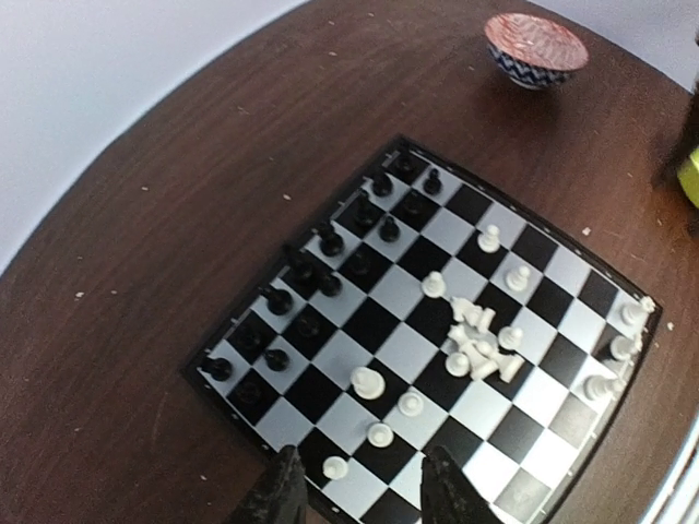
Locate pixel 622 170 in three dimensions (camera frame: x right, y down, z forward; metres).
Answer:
(0.270, -0.105, 0.304)

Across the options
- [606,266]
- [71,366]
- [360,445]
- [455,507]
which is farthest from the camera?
[71,366]

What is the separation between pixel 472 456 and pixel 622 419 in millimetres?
130

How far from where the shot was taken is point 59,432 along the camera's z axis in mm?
261

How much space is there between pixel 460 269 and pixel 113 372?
31.8cm

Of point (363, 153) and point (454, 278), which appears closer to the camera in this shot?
point (454, 278)

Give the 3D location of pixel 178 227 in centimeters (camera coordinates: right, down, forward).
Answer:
(-17.8, -4.5, 33.1)

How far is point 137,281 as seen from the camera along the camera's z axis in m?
0.314

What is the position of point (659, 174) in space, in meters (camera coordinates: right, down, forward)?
(0.324, -0.107, 0.298)

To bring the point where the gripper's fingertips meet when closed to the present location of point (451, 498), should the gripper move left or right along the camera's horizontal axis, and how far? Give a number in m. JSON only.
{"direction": "right", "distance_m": 0.018}

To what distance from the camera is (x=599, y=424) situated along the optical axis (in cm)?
21.0

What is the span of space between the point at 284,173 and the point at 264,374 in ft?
0.626

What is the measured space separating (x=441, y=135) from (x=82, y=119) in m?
0.458

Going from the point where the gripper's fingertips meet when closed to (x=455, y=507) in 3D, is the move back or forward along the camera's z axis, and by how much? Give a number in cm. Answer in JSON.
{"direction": "back", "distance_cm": 3.1}

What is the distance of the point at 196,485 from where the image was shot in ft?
0.781

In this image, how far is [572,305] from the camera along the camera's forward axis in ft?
0.804

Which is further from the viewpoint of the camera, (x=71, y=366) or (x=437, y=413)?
(x=71, y=366)

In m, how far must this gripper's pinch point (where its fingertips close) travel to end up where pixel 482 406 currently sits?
0.161

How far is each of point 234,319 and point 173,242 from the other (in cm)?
12.0

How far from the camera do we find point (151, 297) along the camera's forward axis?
0.305 m

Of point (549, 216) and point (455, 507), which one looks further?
point (549, 216)

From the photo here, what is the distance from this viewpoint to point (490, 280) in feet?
0.853

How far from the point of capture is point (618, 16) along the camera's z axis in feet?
1.213

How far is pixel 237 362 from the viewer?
25.7cm

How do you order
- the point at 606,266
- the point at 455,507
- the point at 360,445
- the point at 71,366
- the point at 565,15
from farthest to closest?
1. the point at 565,15
2. the point at 71,366
3. the point at 606,266
4. the point at 360,445
5. the point at 455,507

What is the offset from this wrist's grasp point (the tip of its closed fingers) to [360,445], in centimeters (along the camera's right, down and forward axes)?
(0.0, 6.2, 13.3)

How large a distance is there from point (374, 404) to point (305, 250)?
0.128 m
